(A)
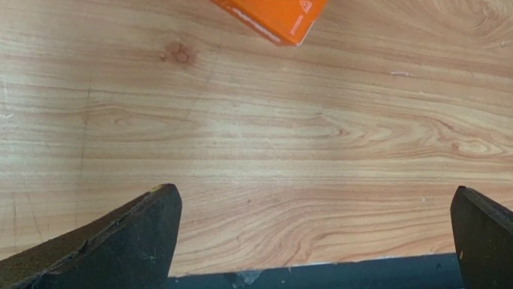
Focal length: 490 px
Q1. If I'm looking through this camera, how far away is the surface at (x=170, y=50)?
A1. Around 244 millimeters.

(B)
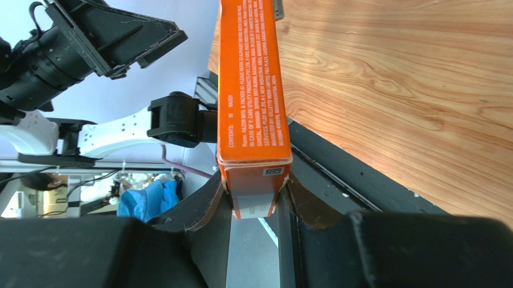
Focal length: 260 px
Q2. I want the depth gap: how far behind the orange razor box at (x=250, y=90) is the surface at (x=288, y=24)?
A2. Around 285 millimeters.

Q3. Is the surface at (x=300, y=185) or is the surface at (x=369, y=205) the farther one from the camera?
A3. The surface at (x=369, y=205).

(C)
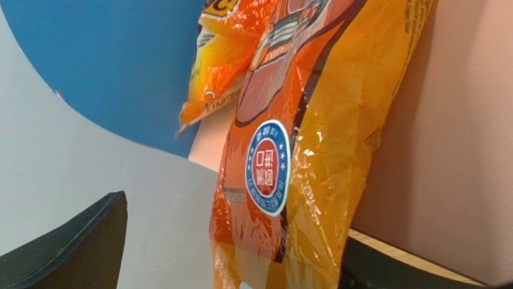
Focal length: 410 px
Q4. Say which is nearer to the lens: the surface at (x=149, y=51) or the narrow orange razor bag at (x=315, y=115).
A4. The narrow orange razor bag at (x=315, y=115).

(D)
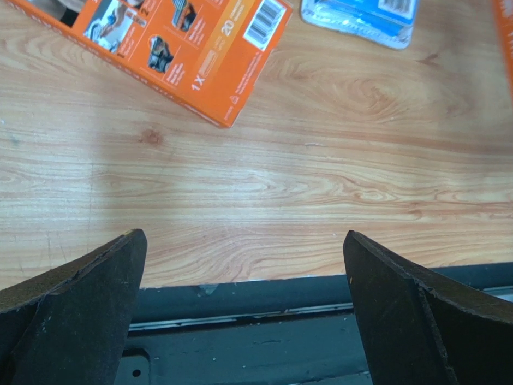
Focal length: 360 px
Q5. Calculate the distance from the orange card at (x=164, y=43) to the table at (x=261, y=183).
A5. Around 126 millimeters.

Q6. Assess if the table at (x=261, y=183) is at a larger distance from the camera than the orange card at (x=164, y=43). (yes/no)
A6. Yes.

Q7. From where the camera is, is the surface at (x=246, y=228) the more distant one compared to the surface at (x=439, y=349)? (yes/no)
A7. Yes.

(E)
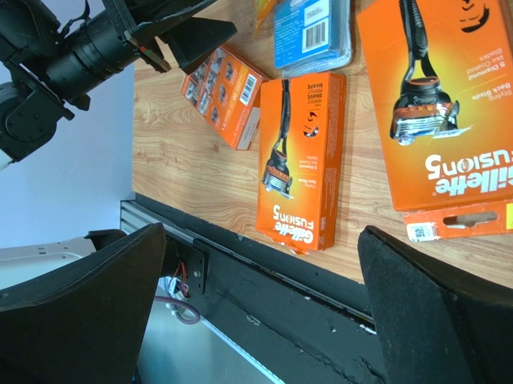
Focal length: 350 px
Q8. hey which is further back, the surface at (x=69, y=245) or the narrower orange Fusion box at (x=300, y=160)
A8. The surface at (x=69, y=245).

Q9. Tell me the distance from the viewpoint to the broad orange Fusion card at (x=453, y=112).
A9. Around 240 millimeters.

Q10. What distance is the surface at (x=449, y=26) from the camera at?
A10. Around 239 millimeters.

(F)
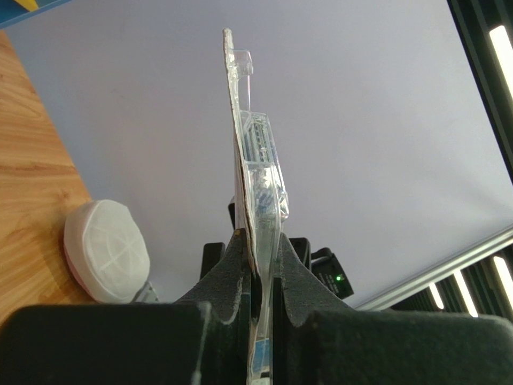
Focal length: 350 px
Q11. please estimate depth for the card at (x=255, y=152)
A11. Around 121 millimeters.

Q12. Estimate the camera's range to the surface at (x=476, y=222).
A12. Around 868 millimeters.

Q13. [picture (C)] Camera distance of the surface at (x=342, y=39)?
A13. Around 97 millimeters.

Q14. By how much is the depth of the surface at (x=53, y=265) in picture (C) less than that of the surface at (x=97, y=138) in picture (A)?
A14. 166 millimeters.

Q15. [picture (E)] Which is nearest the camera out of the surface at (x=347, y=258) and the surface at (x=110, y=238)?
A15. The surface at (x=347, y=258).

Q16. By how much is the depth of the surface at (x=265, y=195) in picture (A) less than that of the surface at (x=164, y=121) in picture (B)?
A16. 162 millimeters.

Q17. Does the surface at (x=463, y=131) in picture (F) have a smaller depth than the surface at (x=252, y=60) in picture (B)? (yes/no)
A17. No.

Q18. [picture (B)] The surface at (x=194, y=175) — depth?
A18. Around 726 millimeters.

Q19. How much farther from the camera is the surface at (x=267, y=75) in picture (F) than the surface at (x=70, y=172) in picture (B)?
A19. 142 millimeters.

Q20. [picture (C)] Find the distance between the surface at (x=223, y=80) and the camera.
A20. Around 169 millimeters.

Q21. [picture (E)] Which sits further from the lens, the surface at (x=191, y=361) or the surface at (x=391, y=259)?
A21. The surface at (x=191, y=361).

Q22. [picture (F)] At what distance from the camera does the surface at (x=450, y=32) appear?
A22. Around 825 millimeters.

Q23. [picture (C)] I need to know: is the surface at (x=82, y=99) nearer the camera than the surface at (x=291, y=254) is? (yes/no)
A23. No.

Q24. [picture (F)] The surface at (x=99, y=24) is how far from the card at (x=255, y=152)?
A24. Around 795 millimeters.

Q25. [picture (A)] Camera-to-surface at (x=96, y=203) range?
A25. Around 246 millimeters.

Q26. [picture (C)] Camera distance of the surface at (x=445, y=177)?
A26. Around 103 millimeters.

